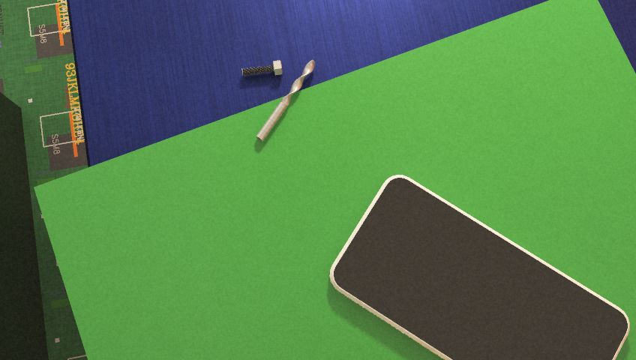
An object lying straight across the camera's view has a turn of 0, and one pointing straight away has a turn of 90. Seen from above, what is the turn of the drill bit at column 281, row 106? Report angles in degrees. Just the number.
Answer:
57
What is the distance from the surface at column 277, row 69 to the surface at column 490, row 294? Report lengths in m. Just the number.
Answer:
0.175
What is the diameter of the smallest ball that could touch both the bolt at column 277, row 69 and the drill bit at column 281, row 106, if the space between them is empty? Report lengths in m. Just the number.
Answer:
0.009
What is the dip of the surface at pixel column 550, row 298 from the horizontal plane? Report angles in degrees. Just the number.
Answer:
0
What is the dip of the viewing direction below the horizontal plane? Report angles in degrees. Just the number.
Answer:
78
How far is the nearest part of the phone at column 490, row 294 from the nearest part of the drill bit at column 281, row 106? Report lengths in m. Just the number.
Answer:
0.071
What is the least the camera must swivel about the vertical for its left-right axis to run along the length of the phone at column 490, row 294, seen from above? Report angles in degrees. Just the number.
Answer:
32
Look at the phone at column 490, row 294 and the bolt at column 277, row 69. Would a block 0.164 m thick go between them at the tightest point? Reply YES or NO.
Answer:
NO
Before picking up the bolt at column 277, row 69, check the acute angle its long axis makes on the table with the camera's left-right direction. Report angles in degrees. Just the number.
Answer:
9
